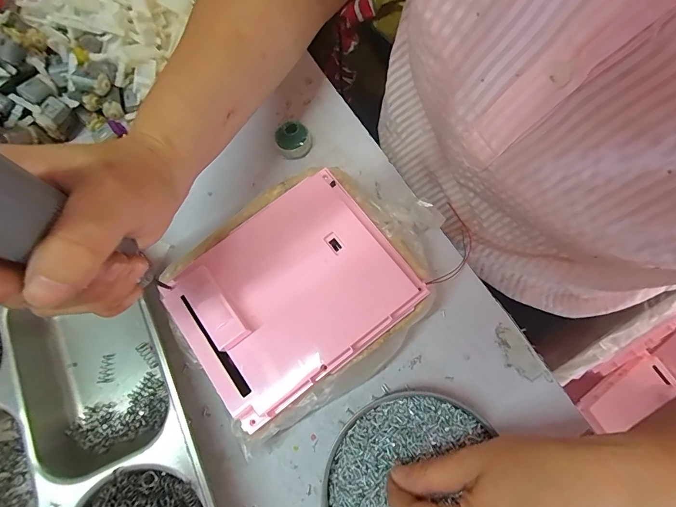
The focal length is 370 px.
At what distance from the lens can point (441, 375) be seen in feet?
0.975

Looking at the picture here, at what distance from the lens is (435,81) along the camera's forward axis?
0.817ft

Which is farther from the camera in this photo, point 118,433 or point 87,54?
point 87,54

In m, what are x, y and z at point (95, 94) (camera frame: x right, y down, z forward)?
(-0.222, -0.146, 0.336)

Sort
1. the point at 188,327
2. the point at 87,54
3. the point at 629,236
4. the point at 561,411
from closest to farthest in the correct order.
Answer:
1. the point at 629,236
2. the point at 188,327
3. the point at 561,411
4. the point at 87,54

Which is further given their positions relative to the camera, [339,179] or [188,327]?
[339,179]

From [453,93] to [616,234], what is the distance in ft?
0.435

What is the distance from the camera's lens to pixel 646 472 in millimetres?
184

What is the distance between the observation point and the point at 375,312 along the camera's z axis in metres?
0.252

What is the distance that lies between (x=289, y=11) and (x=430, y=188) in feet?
0.682

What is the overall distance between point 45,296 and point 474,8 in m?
0.243

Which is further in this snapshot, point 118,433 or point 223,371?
point 118,433

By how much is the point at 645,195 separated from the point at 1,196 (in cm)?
29.2

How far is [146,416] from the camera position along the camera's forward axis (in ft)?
0.946

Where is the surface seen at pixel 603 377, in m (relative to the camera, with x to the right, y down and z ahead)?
(0.418, 0.196, 0.577)

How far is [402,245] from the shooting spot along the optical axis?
0.942ft

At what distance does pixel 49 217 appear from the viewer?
138mm

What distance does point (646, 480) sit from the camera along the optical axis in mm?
182

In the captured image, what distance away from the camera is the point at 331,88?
0.361m

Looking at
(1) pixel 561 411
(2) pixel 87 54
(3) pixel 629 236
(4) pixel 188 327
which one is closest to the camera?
(3) pixel 629 236

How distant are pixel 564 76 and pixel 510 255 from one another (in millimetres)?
187

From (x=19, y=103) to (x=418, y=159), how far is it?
1.211ft

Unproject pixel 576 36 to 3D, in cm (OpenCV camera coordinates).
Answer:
(12.0, -11.0, 18.5)
